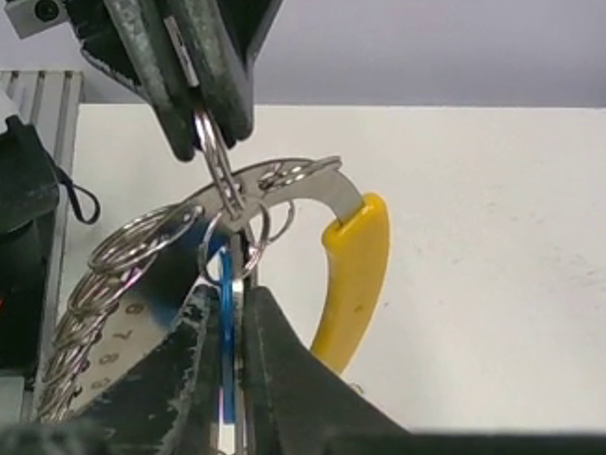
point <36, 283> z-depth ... 57.3cm
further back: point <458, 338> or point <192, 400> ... Point <458, 338>
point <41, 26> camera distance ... 18.2cm
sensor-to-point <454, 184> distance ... 74.8cm
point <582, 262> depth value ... 69.1cm
